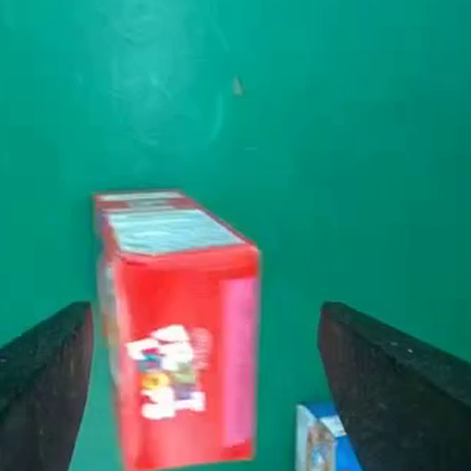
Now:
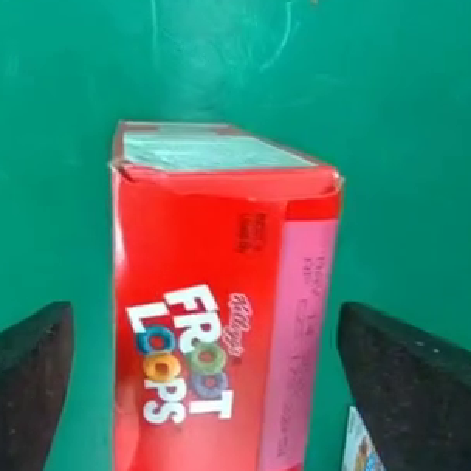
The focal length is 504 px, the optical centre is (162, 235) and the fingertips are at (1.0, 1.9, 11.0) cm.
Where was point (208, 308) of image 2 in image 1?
[182, 339]
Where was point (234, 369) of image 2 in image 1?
[202, 377]
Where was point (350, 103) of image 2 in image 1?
[273, 166]
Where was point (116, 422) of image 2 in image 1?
[123, 420]
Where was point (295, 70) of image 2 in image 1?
[228, 144]
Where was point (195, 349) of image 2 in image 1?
[177, 367]
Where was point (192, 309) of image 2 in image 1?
[172, 340]
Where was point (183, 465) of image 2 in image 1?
[172, 447]
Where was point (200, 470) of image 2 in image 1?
[185, 449]
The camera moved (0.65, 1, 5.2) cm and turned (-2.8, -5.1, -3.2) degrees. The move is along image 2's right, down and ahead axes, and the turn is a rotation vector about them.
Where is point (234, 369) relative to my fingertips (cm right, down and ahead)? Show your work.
Same point in image 1: (202, 377)
Lens distortion: small
With the camera's turn undone = (202, 377) rotated by (2.8, 5.1, 3.2) degrees = (239, 355)
Disparity in y = 355 - 369 = -14 px
Pixels from centre = 355 - 235 = 120 px
Depth = (focal length * move down - pixels from centre * move ahead) / disparity = (504 * 1 - 120 * 5.2) / (-14) = (504 - 624) / (-14) = -120 / (-14) = 8.6 cm
Right of the camera = (x - centre x) * depth / focal length = (234 - 162) * 8.6 / 504 = 1.2 cm
Down from the camera = (y - centre y) * depth / focal length = (369 - 235) * 8.6 / 504 = 2.3 cm
Offset = (right, down, depth) - fingertips = (1.2, 2.3, 8.6) - (1.0, 1.9, 11.0) = (0.2, 0.4, -2.4) cm
Would the fingertips close on that exact spot? yes
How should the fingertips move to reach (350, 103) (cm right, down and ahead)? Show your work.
Same point in image 1: (273, 166)
Lens distortion: small
With the camera's turn undone = (273, 166) rotated by (2.8, 5.1, 3.2) degrees = (327, 147)
Disparity in y = 147 - 103 = 44 px
Pixels from centre = 147 - 235 = -88 px
Depth = (focal length * move down - pixels from centre * move ahead) / disparity = (504 * 1 - (-88) * 5.2) / 44 = (504 - (-457.6)) / 44 = 961.6 / 44 = 21.9 cm
Right of the camera = (x - centre x) * depth / focal length = (350 - 162) * 21.9 / 504 = 8.2 cm
Down from the camera = (y - centre y) * depth / focal length = (103 - 235) * 21.9 / 504 = -5.7 cm
Offset = (right, down, depth) - fingertips = (8.2, -5.7, 21.9) - (1.0, 1.9, 11.0) = (7.2, -7.6, 10.9) cm
Would the fingertips close on that exact spot? no
